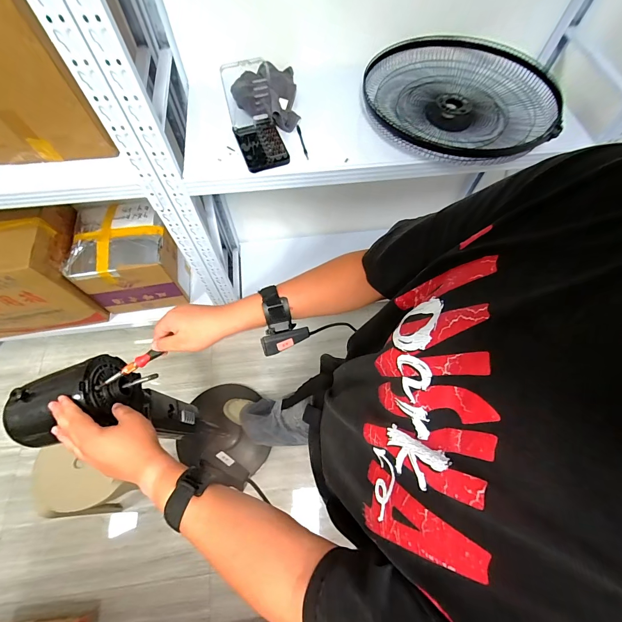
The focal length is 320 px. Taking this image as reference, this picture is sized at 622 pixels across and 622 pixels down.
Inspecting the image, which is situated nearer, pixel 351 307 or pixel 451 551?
pixel 451 551

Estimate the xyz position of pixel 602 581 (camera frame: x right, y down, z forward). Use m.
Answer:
(0.138, 0.128, 0.150)

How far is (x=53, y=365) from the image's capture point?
153.2 centimetres

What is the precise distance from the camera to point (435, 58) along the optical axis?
38.64 inches

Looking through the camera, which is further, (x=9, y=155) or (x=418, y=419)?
(x=9, y=155)

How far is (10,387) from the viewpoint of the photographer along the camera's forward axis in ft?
4.765

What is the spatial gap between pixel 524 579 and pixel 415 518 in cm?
7.5

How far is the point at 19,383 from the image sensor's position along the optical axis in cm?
146.8

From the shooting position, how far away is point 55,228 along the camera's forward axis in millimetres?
1183

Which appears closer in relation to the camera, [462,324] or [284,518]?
[462,324]

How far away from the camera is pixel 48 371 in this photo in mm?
1534

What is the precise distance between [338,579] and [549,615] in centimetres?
15.8

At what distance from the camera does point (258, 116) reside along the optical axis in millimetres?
822

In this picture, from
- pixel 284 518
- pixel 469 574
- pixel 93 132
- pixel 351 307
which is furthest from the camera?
pixel 93 132

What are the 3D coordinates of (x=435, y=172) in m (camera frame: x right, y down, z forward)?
(0.333, -0.372, 0.848)

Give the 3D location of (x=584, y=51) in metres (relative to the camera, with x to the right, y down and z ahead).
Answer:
(0.908, -0.859, 1.051)

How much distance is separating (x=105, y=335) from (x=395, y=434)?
1664 millimetres

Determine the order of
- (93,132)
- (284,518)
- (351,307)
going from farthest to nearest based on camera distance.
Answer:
(93,132) → (351,307) → (284,518)

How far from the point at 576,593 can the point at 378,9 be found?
3.867ft

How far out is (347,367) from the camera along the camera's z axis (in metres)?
0.449

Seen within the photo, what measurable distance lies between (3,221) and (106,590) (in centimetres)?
137.1

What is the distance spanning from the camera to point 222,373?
150.4 cm

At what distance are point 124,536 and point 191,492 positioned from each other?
130.2cm
